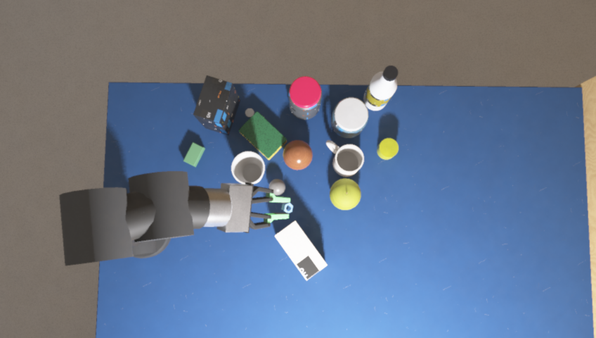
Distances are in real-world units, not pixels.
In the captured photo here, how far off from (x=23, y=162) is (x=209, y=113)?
1.309 metres

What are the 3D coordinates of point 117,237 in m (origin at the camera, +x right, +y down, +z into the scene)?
(-0.268, 0.102, 0.805)

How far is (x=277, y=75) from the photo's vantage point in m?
2.187

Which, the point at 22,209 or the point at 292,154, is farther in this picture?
the point at 22,209

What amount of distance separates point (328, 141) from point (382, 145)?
0.442ft

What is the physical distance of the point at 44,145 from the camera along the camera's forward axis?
7.068 ft

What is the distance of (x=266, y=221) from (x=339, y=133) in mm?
376

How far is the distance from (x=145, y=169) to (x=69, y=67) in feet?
3.567

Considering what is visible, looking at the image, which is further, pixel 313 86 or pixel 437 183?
pixel 437 183

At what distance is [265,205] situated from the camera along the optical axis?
1.334m

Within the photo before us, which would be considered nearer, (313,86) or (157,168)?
(313,86)

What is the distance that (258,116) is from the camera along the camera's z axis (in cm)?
132.7

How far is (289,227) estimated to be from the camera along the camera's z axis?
124.9cm

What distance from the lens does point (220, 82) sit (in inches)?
47.29

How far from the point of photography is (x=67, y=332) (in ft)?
6.805

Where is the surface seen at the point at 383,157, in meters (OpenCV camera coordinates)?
(0.209, -0.028, 1.326)

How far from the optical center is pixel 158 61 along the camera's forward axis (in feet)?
7.194
